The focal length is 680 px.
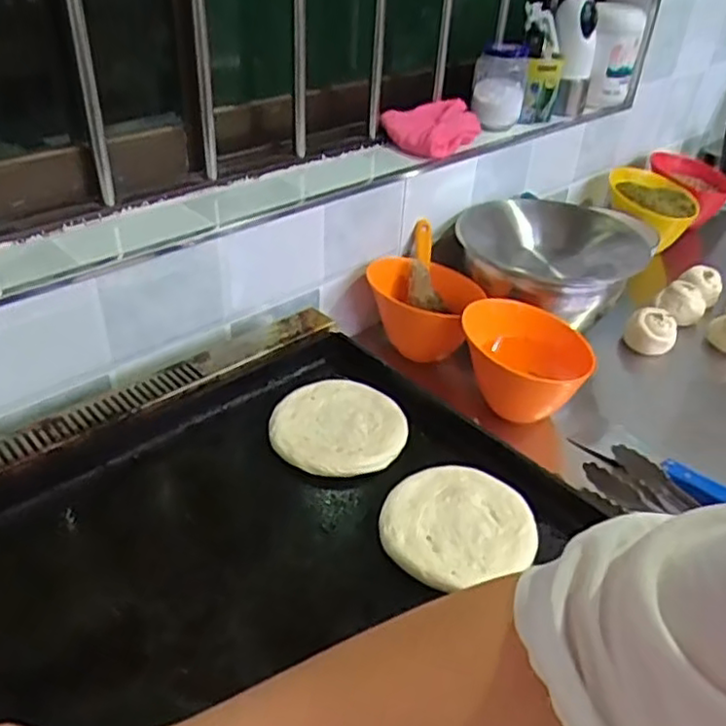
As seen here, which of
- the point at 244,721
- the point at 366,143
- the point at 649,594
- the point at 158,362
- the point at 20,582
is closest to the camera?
the point at 649,594

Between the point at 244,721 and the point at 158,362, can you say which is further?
the point at 158,362

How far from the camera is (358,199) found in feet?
2.902

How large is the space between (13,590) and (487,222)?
768 mm

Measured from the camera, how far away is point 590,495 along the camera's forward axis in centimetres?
78.4

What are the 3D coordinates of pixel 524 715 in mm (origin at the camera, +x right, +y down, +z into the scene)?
(69, 150, 291)

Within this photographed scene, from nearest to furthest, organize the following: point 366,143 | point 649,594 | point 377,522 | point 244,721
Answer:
point 649,594 → point 244,721 → point 377,522 → point 366,143

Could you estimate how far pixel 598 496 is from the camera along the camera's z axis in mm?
773

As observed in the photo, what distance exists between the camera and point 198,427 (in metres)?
0.664

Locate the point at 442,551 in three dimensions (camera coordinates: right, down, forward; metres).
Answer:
(0.063, 0.150, 0.543)

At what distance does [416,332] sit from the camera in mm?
893

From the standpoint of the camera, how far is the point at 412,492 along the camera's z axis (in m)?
0.590

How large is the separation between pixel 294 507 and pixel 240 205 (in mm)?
417

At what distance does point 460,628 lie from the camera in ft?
1.026

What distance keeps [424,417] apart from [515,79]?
0.652 meters

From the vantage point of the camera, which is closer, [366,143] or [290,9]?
[290,9]

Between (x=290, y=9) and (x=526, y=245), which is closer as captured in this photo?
(x=290, y=9)

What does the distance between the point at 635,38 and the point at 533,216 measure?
591mm

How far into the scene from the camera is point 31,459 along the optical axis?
0.575 metres

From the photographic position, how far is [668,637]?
0.822 ft

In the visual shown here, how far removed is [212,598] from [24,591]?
13.5 centimetres

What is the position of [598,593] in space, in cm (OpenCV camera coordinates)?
(9.9, 9.7, 28.6)

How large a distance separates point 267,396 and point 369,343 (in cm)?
32.3
